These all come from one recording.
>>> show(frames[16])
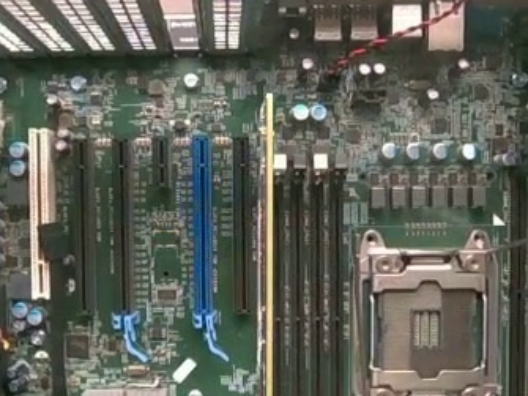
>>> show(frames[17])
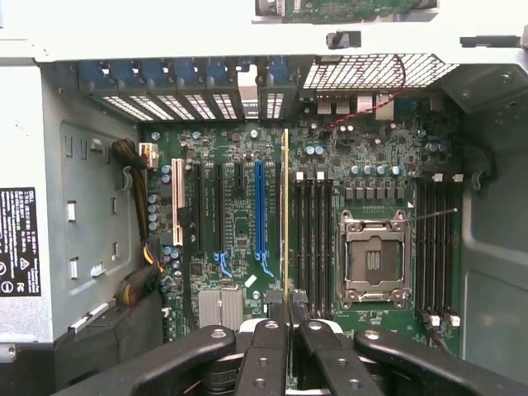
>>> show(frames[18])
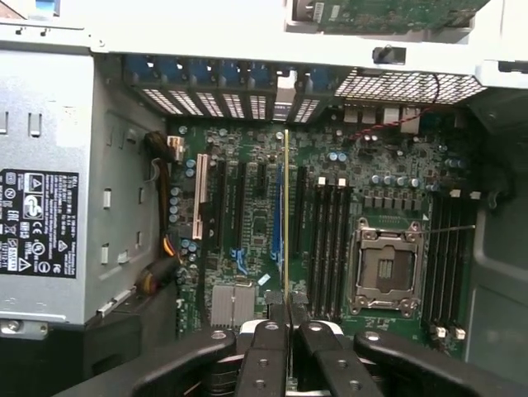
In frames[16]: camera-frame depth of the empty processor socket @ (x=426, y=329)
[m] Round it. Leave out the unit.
0.32
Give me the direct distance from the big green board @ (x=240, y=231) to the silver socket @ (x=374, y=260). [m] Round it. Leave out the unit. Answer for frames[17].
0.14
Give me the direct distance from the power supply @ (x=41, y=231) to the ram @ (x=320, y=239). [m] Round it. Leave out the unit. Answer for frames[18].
0.24
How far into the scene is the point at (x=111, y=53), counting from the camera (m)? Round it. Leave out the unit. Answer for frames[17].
0.18
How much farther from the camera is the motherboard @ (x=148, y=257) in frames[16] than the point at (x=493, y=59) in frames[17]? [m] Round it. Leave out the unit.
0.13
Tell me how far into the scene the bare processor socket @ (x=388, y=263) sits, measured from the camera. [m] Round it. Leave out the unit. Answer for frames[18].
0.34
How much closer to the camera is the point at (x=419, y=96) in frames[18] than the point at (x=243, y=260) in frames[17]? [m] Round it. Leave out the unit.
0.05
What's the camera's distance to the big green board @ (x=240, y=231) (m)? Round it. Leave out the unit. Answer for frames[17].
0.33
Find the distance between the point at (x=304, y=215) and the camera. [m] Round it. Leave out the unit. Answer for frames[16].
0.32
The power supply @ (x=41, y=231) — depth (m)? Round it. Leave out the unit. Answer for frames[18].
0.19
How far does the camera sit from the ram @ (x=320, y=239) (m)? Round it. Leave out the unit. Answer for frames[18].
0.34
